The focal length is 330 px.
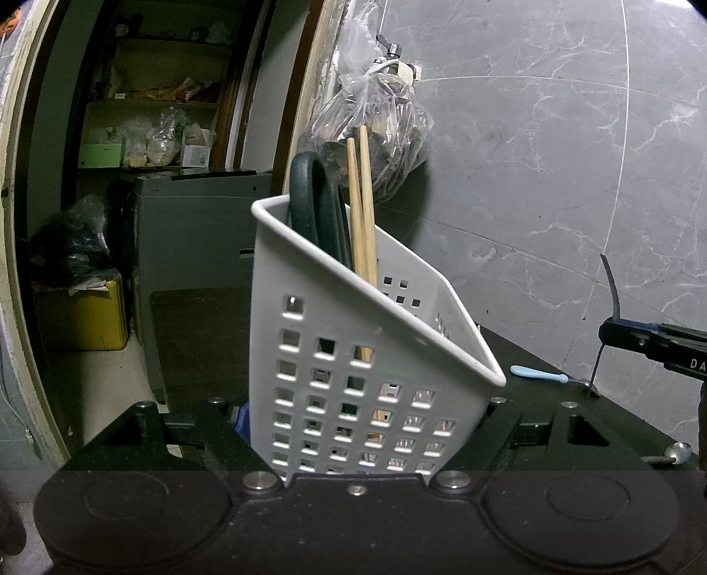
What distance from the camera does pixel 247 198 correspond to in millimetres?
1021

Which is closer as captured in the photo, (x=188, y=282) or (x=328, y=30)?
(x=328, y=30)

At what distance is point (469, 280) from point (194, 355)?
1.499 feet

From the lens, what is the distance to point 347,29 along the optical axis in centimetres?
57.9

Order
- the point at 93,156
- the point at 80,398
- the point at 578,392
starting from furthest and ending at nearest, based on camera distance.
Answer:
1. the point at 93,156
2. the point at 80,398
3. the point at 578,392

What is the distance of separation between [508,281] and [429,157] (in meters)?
0.29

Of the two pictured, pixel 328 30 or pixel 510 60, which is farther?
pixel 328 30

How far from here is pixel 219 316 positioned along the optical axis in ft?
1.30

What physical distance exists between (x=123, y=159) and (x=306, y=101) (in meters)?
1.31

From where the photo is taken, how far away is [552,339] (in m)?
0.45

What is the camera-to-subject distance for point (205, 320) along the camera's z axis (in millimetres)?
378

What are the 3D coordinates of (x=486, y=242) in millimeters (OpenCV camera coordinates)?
(220, -109, 527)

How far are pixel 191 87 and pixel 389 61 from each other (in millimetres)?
1458

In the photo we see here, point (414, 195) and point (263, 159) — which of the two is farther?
point (263, 159)

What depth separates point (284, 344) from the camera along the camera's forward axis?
9.8 cm

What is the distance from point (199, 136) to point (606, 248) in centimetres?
188.6

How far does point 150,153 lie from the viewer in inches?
56.15

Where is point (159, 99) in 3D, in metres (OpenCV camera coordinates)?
(-1.070, -1.119, 1.294)

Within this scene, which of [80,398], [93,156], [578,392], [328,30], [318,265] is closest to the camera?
[318,265]

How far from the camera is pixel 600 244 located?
370 mm

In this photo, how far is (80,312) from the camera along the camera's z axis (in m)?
1.13

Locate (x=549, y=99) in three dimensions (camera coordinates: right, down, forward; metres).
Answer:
(0.308, -0.330, 0.384)

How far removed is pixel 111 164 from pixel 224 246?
0.99 m
